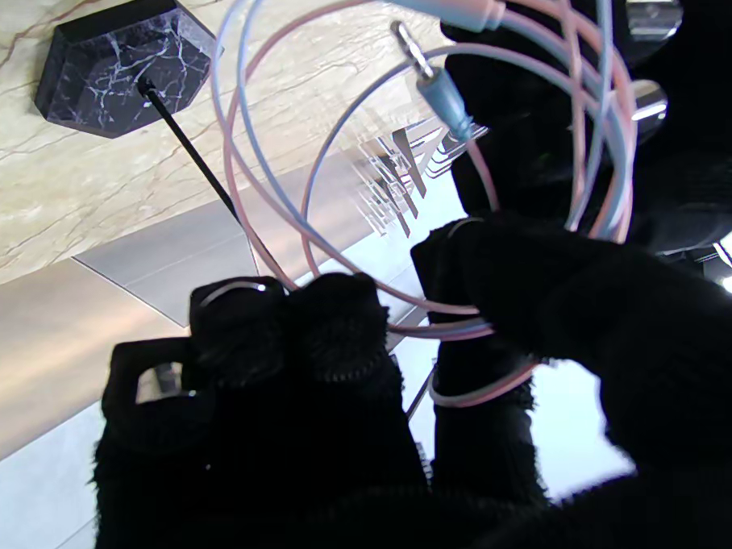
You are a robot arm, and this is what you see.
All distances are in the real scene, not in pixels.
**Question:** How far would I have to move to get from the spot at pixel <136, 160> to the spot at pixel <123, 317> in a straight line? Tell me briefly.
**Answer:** Around 0.203 m, point to point.

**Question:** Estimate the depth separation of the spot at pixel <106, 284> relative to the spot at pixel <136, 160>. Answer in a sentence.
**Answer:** That's about 0.130 m.

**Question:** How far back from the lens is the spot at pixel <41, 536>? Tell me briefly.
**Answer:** Roughly 0.356 m from the viewpoint.

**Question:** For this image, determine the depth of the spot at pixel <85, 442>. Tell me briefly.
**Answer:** 0.396 m from the camera.

